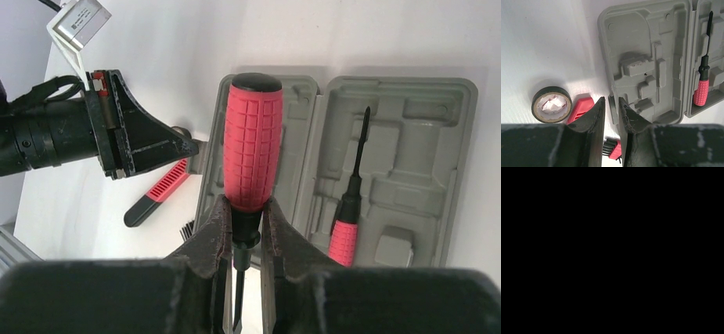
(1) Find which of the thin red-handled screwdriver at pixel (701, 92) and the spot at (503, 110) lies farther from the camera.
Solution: thin red-handled screwdriver at pixel (701, 92)
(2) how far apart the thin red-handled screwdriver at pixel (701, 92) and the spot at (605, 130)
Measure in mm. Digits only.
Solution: 183
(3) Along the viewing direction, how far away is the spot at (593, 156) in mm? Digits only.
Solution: 66
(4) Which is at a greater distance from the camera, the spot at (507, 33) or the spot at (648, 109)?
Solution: spot at (648, 109)
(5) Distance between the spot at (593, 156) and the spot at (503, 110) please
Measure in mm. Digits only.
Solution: 131
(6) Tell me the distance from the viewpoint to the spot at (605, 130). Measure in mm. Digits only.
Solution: 210
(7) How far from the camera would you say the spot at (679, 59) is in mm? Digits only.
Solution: 201
